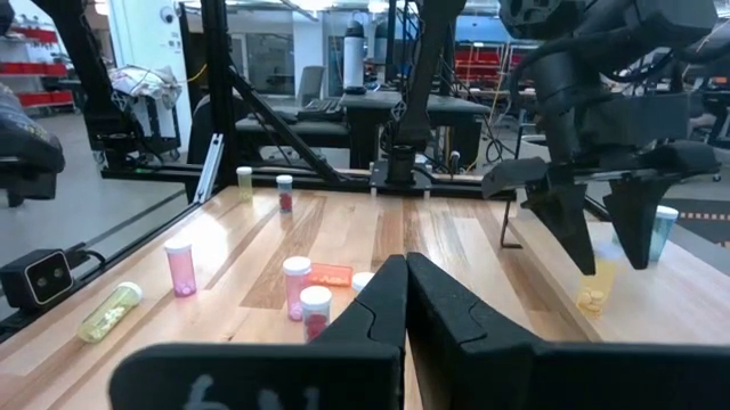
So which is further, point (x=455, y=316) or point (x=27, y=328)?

Point (x=27, y=328)

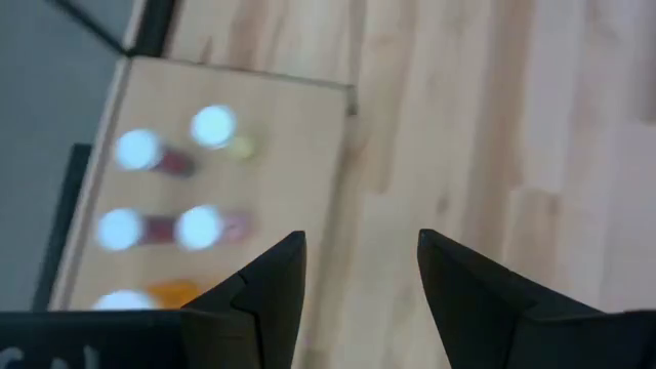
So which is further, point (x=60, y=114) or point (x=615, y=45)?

Point (x=60, y=114)

